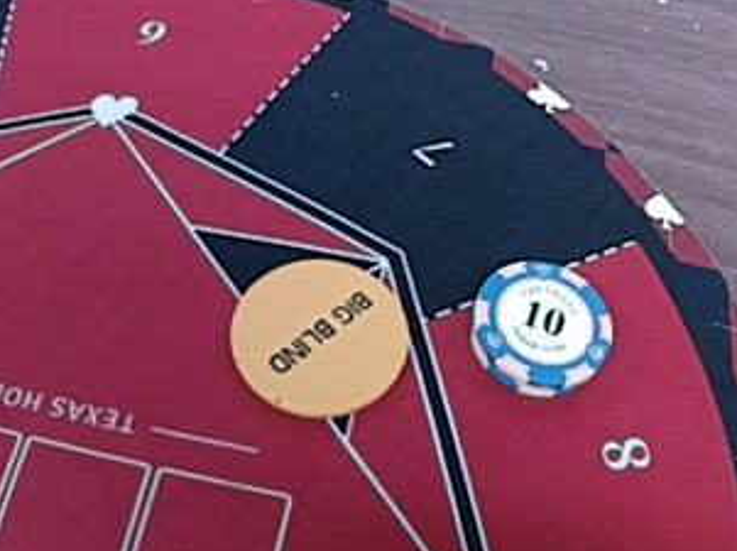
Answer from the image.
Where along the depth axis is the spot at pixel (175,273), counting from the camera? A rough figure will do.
Approximately 239 mm.
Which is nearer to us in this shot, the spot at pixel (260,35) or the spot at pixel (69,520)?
The spot at pixel (69,520).
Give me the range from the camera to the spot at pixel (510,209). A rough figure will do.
262 mm, roughly.
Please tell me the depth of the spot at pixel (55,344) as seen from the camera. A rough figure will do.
221 mm or so.
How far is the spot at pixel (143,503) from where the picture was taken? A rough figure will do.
It's 198 mm away.
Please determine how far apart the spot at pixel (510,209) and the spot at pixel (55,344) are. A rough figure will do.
Roughly 145 mm in a straight line.
